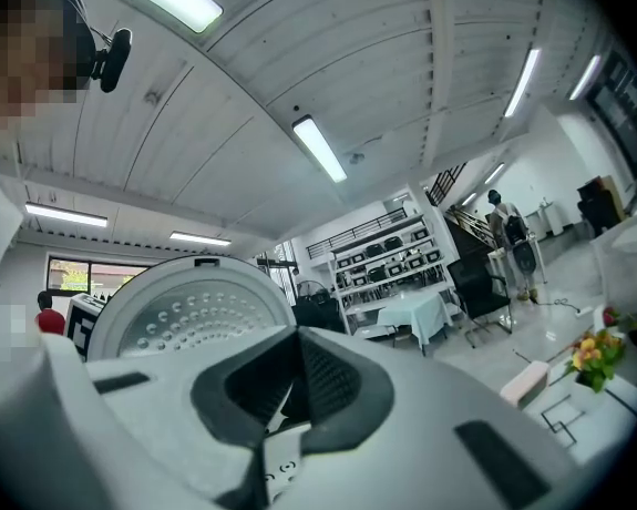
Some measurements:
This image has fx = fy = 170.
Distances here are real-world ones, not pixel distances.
A straight line from point (402, 308) to point (268, 152) would be 2.51 meters long.
The distance from the camera to point (268, 152) is 1.76 meters.
The distance from the camera to point (202, 159) is 1.47 meters.
Relative to the camera, point (410, 298) sits at a depth of 2.30 meters.
Point (394, 145) is at a depth of 2.27 meters.
In terms of distance to the camera, between point (257, 124) and point (380, 274) the larger belongs to point (380, 274).
From where the picture was taken, point (402, 308) is about 1.94 meters away.
The 3D distance between point (394, 145) and point (257, 124) comes to 2.10 meters.
